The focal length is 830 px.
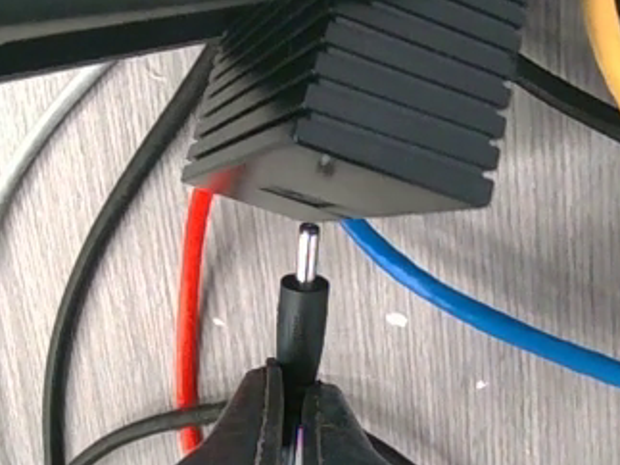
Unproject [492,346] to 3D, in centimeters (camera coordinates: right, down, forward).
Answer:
(4.9, 3.1, 22.3)

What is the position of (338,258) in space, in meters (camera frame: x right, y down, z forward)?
(0.008, 0.008, 0.239)

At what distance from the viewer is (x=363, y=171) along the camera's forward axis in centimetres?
10.3

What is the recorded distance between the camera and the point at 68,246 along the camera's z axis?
0.29 meters

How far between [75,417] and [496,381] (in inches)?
6.49

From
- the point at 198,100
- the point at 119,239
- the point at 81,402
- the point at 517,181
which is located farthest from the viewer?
the point at 81,402

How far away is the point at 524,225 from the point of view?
21.1 centimetres

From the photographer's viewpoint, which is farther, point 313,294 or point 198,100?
point 198,100

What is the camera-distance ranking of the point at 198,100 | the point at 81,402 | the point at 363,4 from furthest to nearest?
the point at 81,402 > the point at 198,100 > the point at 363,4

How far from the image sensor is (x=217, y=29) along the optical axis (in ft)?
0.52

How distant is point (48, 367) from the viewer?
30.0 cm

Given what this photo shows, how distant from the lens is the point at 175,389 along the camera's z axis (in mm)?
280

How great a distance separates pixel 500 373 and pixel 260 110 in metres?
0.13

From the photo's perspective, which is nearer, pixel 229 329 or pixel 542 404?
pixel 542 404

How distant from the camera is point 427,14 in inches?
4.07

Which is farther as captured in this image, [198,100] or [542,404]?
[198,100]

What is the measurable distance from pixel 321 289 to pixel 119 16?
61 millimetres

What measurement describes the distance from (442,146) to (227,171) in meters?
0.04

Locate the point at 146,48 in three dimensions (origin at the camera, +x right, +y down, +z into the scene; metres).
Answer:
(-0.030, -0.034, 0.156)

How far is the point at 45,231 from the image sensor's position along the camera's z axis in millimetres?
292

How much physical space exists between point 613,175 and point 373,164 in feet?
0.38

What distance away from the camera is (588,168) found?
0.20 m

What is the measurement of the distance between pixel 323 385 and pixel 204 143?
46 mm
